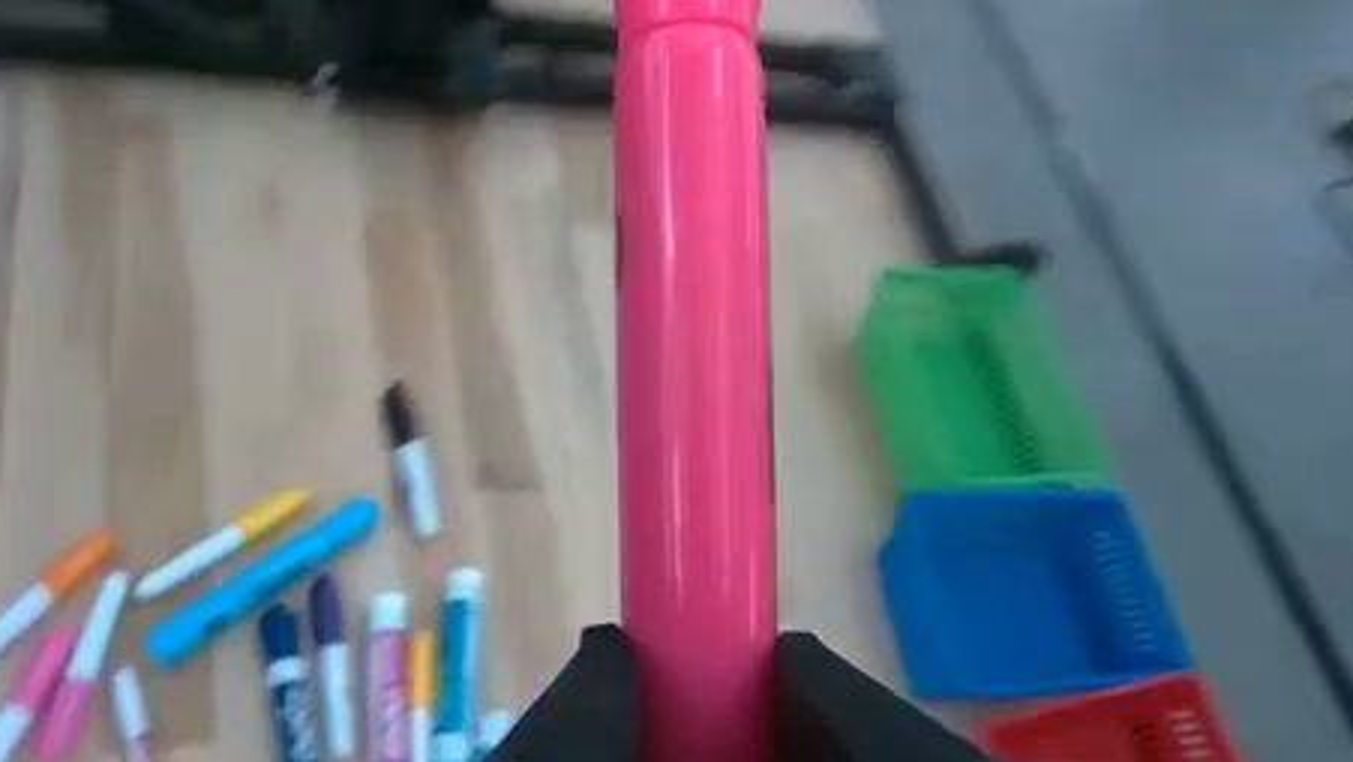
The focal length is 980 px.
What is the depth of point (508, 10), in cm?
66.4
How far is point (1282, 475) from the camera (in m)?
2.087
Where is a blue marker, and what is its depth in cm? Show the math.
Position in the image: (229, 601)
Opposite edges: (150, 655), (374, 504)
Size in the image = sqrt((374 - 150)^2 + (655 - 504)^2) = 270 px
True size ≈ 12.0 cm
Depth = focal length * true size / size in the image = 980 * 12.0 / 270 = 43.6 cm
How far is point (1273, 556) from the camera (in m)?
1.961
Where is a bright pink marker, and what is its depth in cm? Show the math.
Position in the image: (688, 88)
Opposite edges: (618, 427), (771, 424)
Size in the image = sqrt((771 - 618)^2 + (427 - 424)^2) = 153 px
True size ≈ 1.7 cm
Depth = focal length * true size / size in the image = 980 * 1.7 / 153 = 10.9 cm
